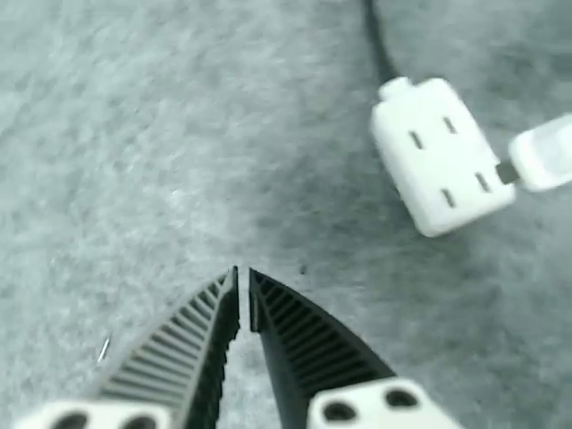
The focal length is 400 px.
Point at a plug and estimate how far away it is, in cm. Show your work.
Location: (545, 156)
Edges: (537, 126), (560, 184)
Size in pixels = sqrt((560 - 537)^2 + (184 - 126)^2) = 62 px
Real size: about 2.0 cm
Depth = focal length * real size / size in pixels = 400 * 2.0 / 62 = 12.9 cm
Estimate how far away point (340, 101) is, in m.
0.16
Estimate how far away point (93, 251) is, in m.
0.17
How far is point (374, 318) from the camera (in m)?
0.15
